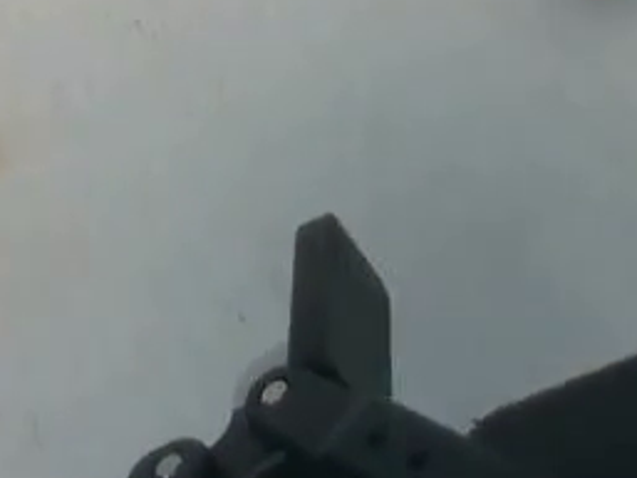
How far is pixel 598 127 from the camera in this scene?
1.339ft

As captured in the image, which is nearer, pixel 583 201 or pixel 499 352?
pixel 583 201

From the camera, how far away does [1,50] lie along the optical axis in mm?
414

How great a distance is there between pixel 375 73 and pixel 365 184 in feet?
0.111

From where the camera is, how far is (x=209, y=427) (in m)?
0.472

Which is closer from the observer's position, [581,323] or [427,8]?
[427,8]

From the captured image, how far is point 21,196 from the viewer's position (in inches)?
17.16

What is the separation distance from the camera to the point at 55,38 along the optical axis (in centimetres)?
41.0

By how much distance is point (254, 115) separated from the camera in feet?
1.364

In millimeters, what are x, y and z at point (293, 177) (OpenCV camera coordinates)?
(-7, -17, 424)

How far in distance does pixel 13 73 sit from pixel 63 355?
0.093 meters

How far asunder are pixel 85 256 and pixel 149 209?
0.026 m

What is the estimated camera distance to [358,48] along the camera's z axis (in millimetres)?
403

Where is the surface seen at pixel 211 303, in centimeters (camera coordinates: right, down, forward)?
(-3.2, 1.9, 44.8)

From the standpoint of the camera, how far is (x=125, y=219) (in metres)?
0.436

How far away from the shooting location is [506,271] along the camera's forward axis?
433 millimetres

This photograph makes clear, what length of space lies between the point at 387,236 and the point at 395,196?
1.3 cm

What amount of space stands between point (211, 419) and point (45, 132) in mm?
106

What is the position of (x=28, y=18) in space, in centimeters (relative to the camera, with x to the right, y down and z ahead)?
(-7.6, -5.8, 40.8)

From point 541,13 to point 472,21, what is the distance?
0.059 feet

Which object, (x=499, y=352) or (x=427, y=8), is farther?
(x=499, y=352)
